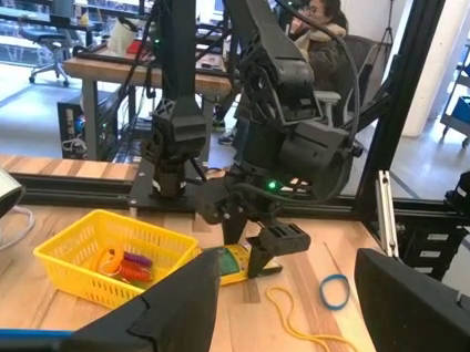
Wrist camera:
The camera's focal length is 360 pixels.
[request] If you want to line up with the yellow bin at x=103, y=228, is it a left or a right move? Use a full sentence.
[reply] Relative to the gripper, the yellow bin at x=103, y=228 is on the left.
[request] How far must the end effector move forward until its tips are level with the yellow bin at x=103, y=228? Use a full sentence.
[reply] Along the gripper's pointing direction, the yellow bin at x=103, y=228 lies ahead of the fingertips by 345 mm.
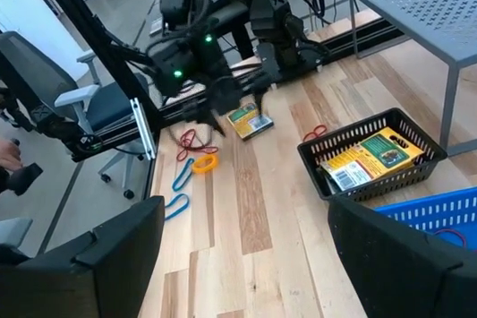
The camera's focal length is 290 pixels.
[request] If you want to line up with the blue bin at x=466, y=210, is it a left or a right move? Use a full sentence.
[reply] Relative to the gripper, the blue bin at x=466, y=210 is on the right.
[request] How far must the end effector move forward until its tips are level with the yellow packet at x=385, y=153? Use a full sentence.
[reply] Along the gripper's pointing direction, the yellow packet at x=385, y=153 lies ahead of the fingertips by 283 mm.
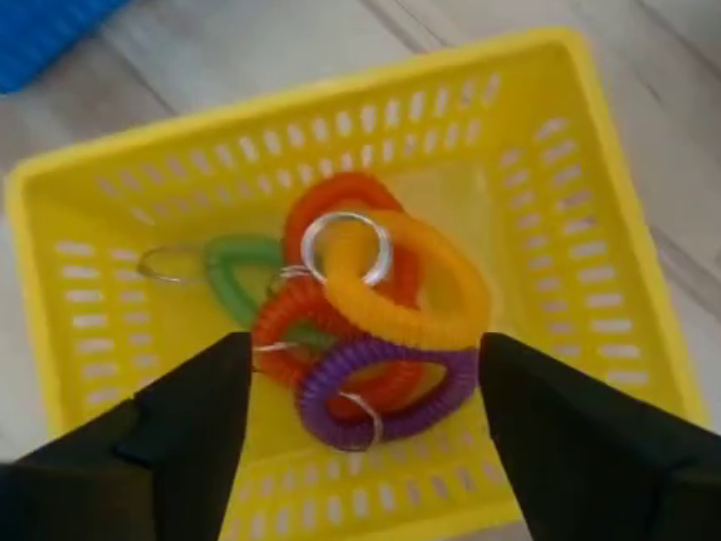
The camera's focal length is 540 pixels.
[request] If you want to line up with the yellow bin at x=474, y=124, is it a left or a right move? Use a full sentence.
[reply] Relative to the gripper, the yellow bin at x=474, y=124 is on the right.
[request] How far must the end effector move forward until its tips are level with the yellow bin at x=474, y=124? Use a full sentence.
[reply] Along the gripper's pointing direction, the yellow bin at x=474, y=124 lies ahead of the fingertips by 75 mm.
